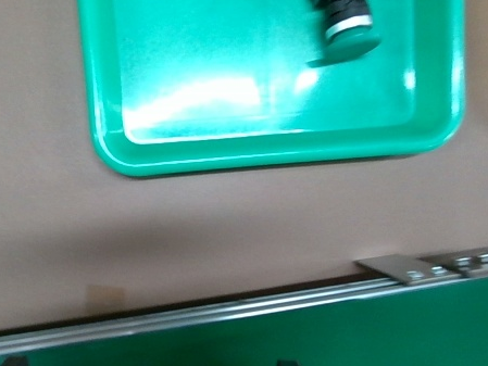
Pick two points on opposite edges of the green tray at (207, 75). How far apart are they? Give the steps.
Actual size: about 25.3 cm
Opposite edges: (85, 65), (463, 65)
Size in the image = 463 - 85 = 378 px
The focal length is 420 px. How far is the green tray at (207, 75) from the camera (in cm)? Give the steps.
Distance from the camera = focal length * actual size / size in the image = 420 * 25.3 / 378 = 28.1 cm
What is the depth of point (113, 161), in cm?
27.7
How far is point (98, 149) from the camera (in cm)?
27.7
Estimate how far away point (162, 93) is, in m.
0.297
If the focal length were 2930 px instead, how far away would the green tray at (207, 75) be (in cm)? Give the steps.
Distance from the camera = focal length * actual size / size in the image = 2930 * 25.3 / 378 = 196.1 cm
